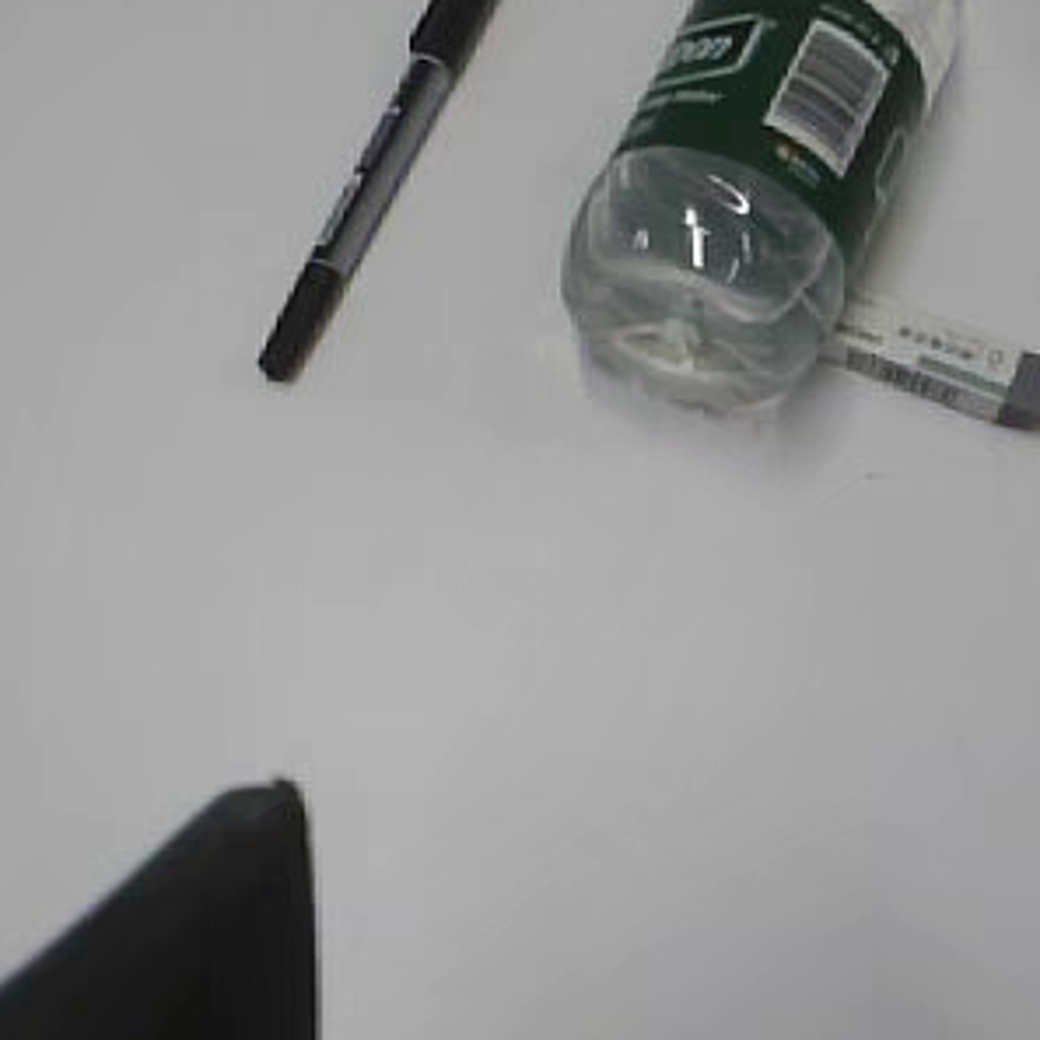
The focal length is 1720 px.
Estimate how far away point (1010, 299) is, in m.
0.40
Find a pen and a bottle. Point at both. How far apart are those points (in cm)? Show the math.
Pen: at (463, 1), depth ≈ 42.7 cm
Bottle: at (737, 197), depth ≈ 34.5 cm
Offset across the image ≈ 8.7 cm
Depth offset = 42.7 − 34.5 = 8.2 cm
Straight-line distance = √(offset across the image² + depth offset²) = √(8.7² + 8.2²) = 12.0 cm
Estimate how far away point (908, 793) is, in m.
0.34
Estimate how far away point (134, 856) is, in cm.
33.1
